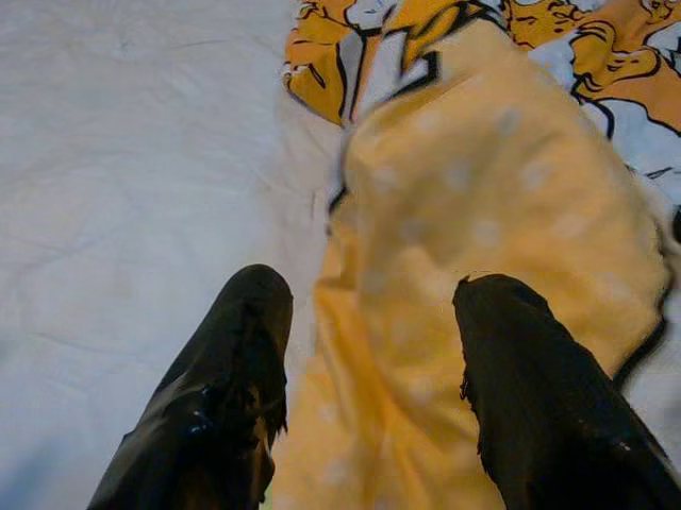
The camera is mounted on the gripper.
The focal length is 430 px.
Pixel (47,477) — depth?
It's roughly 22.1 centimetres from the lens.

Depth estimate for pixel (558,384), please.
6.3 centimetres or so.

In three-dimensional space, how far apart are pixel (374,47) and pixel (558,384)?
About 32.8 centimetres apart.

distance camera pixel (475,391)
It's roughly 9.0 centimetres from the lens.

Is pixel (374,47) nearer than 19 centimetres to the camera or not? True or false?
False.

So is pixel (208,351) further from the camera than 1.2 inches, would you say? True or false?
True.

